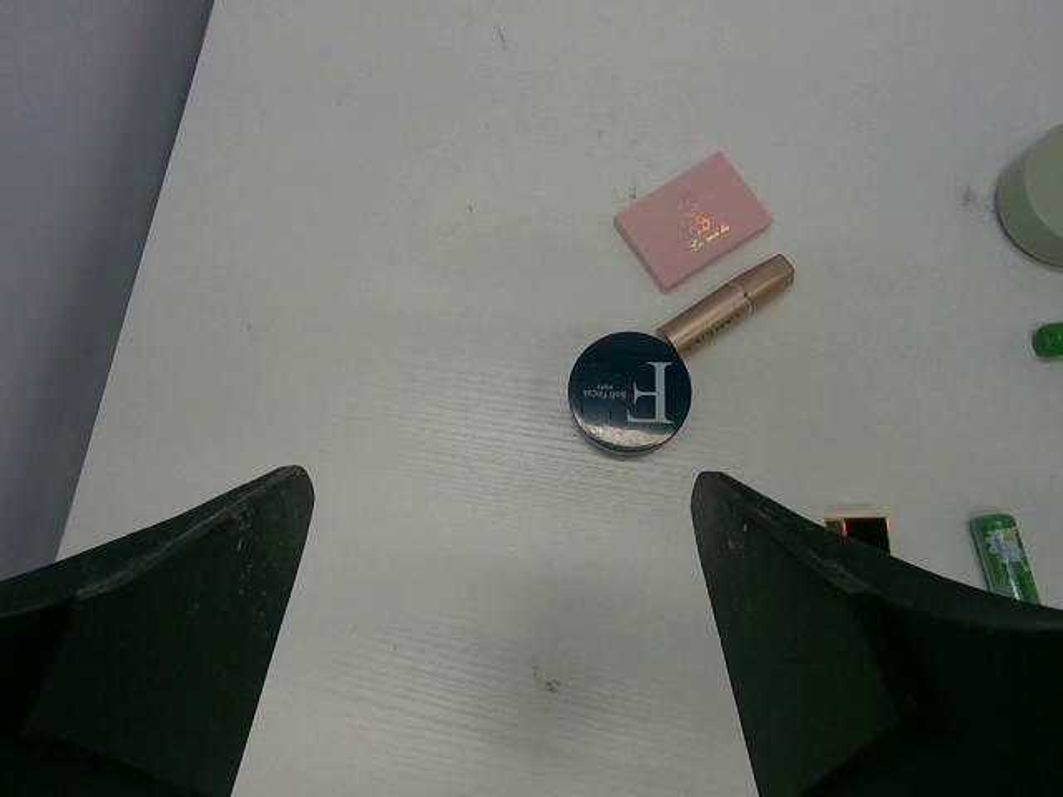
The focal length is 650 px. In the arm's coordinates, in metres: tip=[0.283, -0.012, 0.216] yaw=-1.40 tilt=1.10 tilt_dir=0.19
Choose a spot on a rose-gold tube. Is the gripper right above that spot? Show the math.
Rose-gold tube: pixel (766, 281)
Going straight down, the gripper lands at: (530, 520)
Gap right in the image ≈ 0.127 m
Gap up in the image ≈ 0.124 m
Image right, in the arm's axes = (cos(yaw), sin(yaw)) = (cos(-1.40), sin(-1.40)) = (0.170, -0.985)
Image up, in the arm's axes = (-sin(yaw), cos(yaw)) = (0.985, 0.170)
Move = gap right × image right + gap up × image up = 0.127 × (0.170, -0.985) + 0.124 × (0.985, 0.170) = (0.144, -0.104) m
Target = tip + move = (0.283, -0.012) + (0.144, -0.104) = (0.427, -0.116) m
Distance to move = √(0.144² + (-0.104)²) = 0.178 m
Lined up (within 0.02 m)? 0.178 ≥ 0.02, so no
